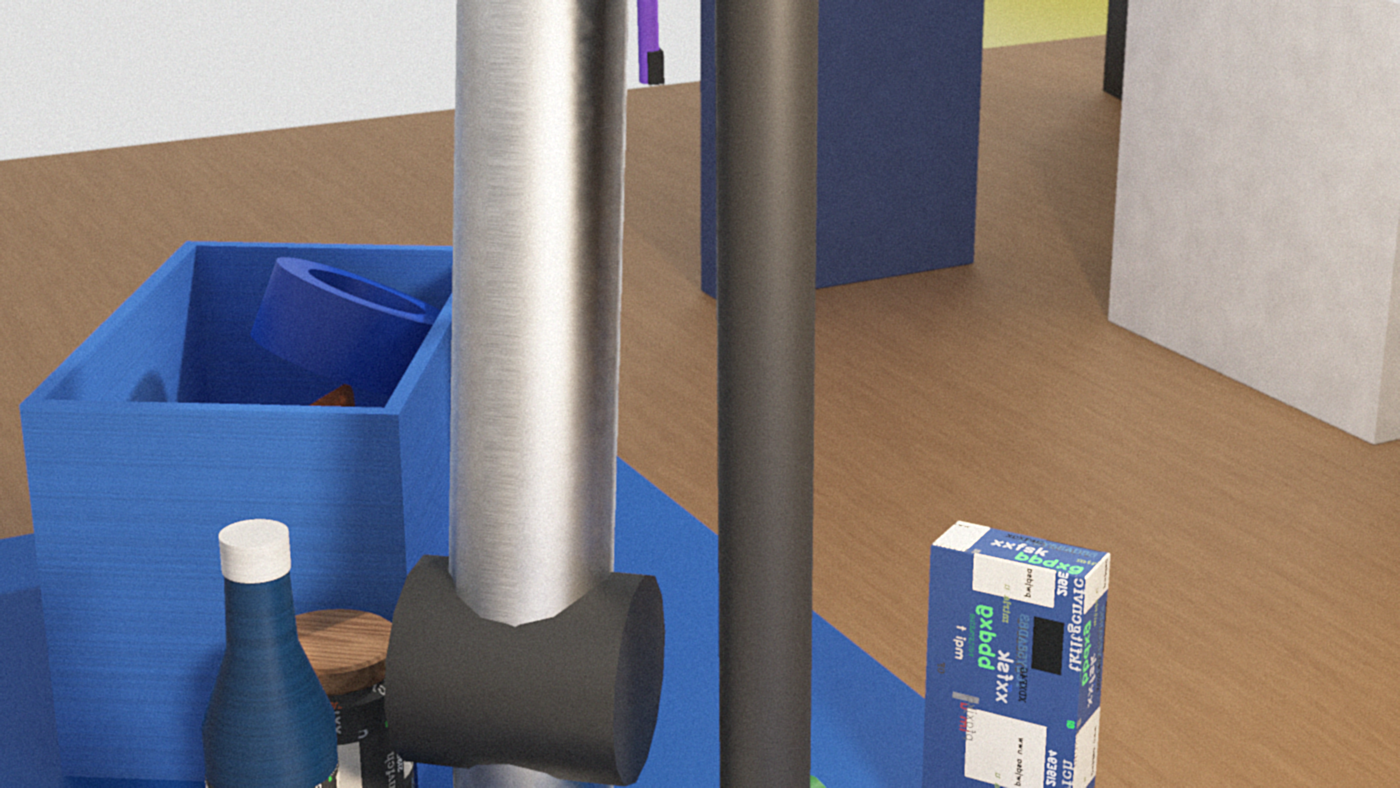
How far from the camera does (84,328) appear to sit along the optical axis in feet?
14.011

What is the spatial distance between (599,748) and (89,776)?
14.44 inches

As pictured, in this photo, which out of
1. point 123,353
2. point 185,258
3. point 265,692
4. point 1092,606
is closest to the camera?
point 265,692

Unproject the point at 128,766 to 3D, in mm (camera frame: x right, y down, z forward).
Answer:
(-316, 206, 1239)

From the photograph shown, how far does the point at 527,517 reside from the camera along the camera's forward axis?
1.024 m

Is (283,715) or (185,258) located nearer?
(283,715)

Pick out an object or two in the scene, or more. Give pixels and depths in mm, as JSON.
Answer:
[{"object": "bottle", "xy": [265, 676], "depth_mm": 990}]

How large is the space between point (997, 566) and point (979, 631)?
38 mm

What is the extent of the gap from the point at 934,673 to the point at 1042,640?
0.066 metres

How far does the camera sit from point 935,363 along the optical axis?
4.070 m

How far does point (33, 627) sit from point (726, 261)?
0.711 metres

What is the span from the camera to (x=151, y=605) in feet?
3.946

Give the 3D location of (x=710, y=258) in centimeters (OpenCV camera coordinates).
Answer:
(2.1, -26.6, 440.8)

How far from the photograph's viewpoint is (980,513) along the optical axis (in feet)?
11.256

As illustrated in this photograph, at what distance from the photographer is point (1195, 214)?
4000 millimetres

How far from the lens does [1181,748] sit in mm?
2752

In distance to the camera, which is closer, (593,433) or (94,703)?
(593,433)

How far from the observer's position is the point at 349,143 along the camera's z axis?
221.19 inches
